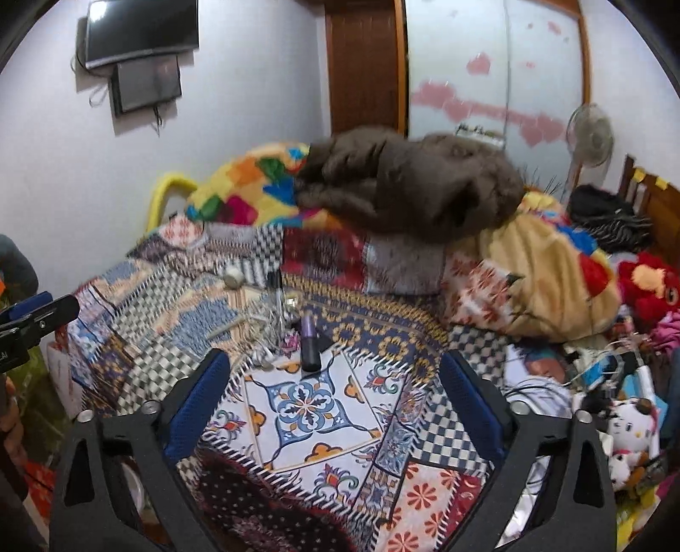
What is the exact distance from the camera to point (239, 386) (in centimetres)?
31.8

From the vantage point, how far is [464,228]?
1.266 ft

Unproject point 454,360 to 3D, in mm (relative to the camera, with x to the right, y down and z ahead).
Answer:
(52, 34, 99)

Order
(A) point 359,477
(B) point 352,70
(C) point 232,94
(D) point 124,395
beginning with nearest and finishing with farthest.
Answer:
(A) point 359,477 < (D) point 124,395 < (C) point 232,94 < (B) point 352,70

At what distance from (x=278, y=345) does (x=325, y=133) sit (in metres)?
2.881

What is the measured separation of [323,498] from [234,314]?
319mm

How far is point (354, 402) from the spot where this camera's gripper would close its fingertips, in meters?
0.202

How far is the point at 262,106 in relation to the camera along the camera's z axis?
167.6cm

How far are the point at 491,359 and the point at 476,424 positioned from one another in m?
0.359

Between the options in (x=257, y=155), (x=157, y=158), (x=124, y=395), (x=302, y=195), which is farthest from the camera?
(x=157, y=158)

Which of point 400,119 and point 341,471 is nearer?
point 341,471

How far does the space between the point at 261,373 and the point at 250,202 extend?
0.566 meters

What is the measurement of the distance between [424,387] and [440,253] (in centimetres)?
24.7

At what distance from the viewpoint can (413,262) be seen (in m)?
0.475

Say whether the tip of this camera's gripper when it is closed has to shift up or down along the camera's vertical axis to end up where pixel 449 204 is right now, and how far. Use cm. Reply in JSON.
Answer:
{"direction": "up", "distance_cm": 15.2}

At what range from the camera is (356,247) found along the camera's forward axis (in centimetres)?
52.2

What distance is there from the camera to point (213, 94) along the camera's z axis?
4.038 ft

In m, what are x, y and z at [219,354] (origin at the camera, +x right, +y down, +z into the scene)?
(-0.049, 0.032, 0.104)

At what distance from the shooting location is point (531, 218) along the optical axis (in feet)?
1.539

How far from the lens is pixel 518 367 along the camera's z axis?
384 millimetres

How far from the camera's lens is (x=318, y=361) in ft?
1.062

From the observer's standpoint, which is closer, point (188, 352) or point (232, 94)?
point (188, 352)

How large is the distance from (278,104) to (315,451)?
7.721 ft

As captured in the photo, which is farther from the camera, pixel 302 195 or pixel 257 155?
pixel 257 155

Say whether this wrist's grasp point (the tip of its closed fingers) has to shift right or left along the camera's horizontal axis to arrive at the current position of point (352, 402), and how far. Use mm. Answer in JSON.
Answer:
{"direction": "right", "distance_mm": 24}

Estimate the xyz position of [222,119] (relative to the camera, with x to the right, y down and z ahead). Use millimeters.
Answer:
(-731, -1068, 1391)

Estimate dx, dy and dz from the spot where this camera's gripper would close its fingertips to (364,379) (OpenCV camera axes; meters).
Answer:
(0.040, 0.091, 0.191)
